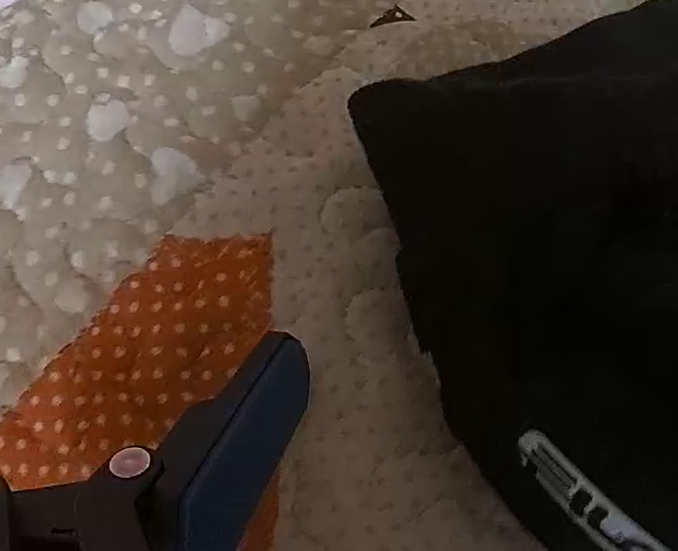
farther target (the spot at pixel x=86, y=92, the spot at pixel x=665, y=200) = spot at pixel x=86, y=92
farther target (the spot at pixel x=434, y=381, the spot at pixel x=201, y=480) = spot at pixel x=434, y=381
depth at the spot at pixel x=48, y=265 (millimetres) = 145
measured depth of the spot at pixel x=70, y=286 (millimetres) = 144
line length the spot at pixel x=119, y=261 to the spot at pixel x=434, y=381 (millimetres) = 83
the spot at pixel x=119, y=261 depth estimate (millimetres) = 148
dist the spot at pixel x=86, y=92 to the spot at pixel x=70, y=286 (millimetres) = 58
